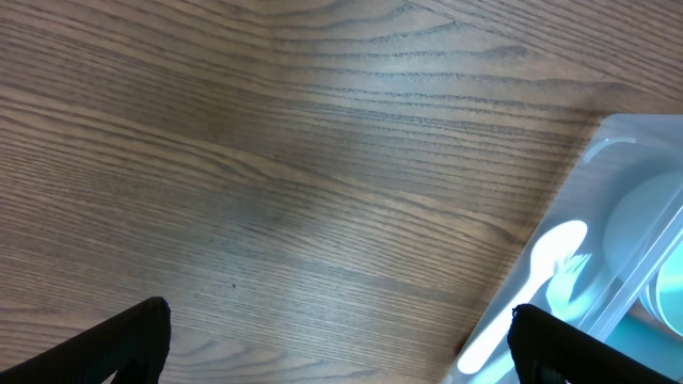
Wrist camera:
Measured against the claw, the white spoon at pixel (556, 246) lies right.
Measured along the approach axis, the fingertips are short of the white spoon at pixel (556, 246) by 15.3 cm.
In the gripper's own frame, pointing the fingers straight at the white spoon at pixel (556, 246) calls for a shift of 16.7 cm to the right and 8.4 cm down.
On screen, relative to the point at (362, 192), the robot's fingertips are lower.
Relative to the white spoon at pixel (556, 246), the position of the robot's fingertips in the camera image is lower.
